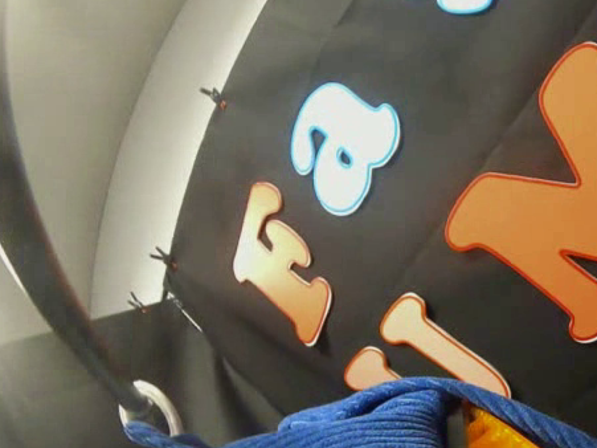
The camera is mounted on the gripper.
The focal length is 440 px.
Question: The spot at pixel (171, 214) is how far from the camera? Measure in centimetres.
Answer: 123.3 cm

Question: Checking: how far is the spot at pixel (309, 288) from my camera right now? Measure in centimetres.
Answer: 84.8 cm

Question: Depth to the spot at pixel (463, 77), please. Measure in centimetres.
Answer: 56.7 cm

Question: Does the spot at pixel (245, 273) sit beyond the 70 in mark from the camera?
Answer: No

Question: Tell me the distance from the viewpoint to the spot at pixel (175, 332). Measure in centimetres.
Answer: 110.5 cm

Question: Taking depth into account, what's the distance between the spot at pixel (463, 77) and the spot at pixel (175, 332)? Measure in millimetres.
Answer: 985 mm

